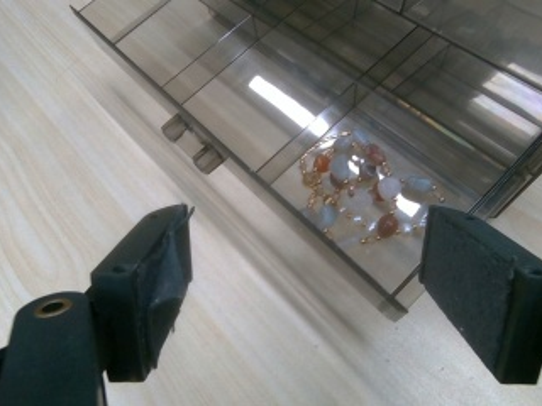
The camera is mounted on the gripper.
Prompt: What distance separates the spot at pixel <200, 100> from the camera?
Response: The depth is 0.235 m.

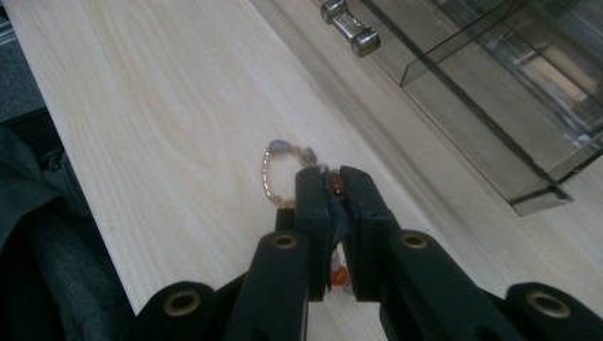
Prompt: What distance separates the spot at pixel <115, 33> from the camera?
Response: The depth is 0.198 m.

